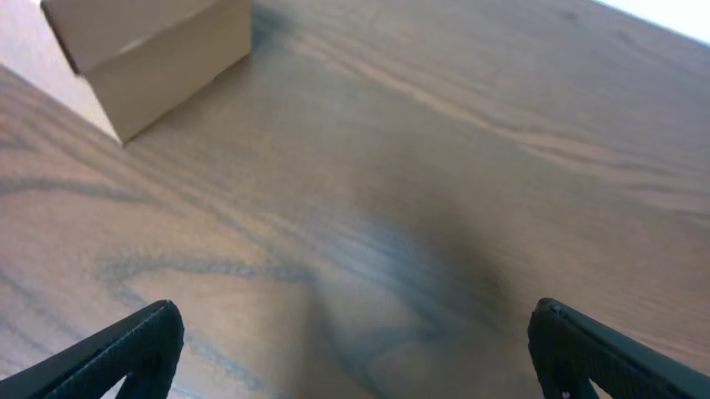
According to the wrist camera, the box at (119, 55) sits relative to the claw's center line at 6 cm up.
The side-to-side move that centers the gripper on the box at (119, 55) is 13 cm to the left.
The box at (119, 55) lies ahead of the gripper tips, along the gripper axis, by 14 cm.
